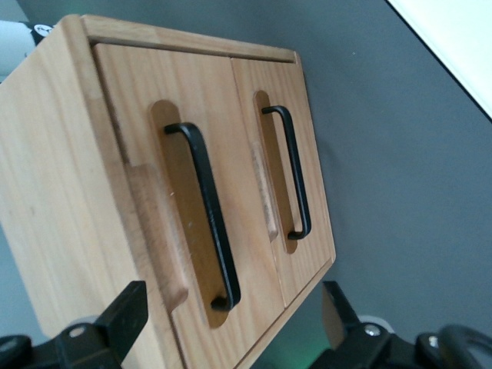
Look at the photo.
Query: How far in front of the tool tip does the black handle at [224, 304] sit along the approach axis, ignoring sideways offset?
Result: approx. 99 mm
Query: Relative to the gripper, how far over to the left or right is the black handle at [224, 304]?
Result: left 13 mm
